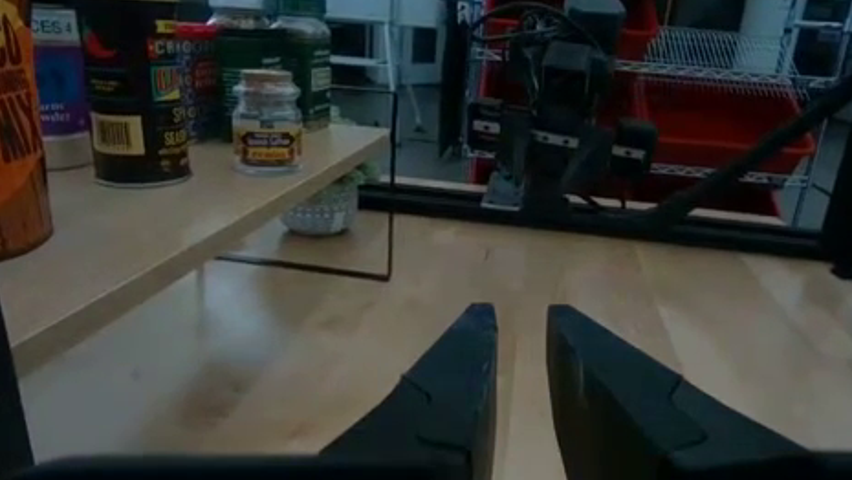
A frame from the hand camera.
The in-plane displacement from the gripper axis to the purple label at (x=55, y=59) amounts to 23.5 centimetres left and 3.3 centimetres up.
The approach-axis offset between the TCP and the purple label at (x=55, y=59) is 23.2 centimetres.
